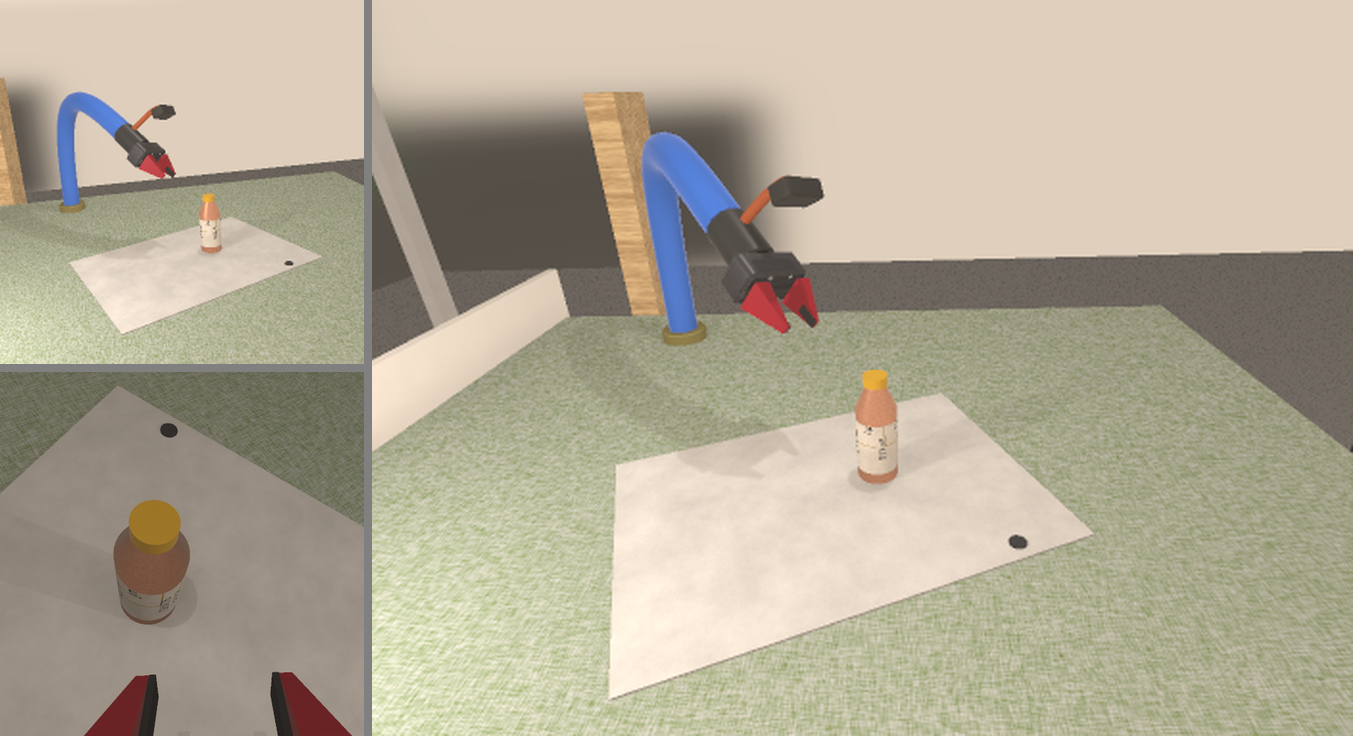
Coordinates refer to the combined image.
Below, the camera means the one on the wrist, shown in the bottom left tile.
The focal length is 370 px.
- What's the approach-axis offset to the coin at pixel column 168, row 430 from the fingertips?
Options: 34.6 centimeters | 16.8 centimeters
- 34.6 centimeters
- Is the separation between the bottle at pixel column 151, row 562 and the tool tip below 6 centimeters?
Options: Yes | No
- No
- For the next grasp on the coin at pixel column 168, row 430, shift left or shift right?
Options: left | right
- left
